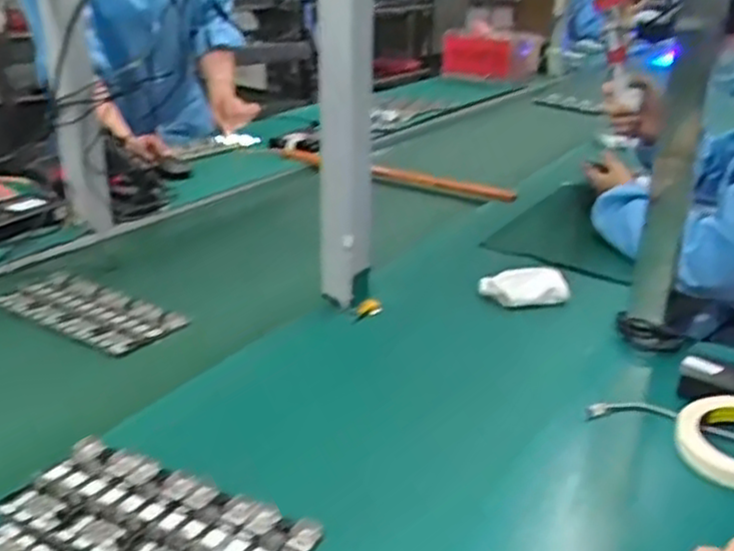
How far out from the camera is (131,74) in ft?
5.400

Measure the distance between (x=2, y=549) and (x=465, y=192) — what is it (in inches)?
37.15

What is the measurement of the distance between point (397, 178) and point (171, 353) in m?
0.668

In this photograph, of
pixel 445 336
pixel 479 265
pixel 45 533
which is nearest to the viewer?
pixel 45 533

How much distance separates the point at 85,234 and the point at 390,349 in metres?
0.491

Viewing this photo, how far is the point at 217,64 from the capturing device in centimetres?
170.4

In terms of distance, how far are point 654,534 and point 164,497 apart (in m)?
0.423

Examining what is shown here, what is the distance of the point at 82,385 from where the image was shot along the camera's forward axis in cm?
79.2

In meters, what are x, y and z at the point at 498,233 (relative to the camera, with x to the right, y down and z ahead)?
(0.204, -0.065, 1.167)

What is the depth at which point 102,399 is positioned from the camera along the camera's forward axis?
792mm

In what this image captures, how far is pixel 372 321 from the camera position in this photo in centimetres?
88.8

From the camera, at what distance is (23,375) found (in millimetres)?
790

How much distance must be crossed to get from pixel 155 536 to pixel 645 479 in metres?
0.416

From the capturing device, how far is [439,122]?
1785mm

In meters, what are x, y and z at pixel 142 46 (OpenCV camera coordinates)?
(-0.449, -0.460, 1.555)

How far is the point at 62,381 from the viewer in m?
0.790

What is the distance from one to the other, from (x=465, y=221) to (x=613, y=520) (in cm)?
58.3

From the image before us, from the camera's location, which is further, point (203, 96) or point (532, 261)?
point (203, 96)

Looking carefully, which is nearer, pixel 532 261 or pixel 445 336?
pixel 445 336

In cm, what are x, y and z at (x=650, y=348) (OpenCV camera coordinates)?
(28.6, 7.3, 75.0)

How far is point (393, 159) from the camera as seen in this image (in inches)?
72.03

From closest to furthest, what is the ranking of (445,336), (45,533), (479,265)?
1. (45,533)
2. (445,336)
3. (479,265)

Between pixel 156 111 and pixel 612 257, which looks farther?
pixel 156 111
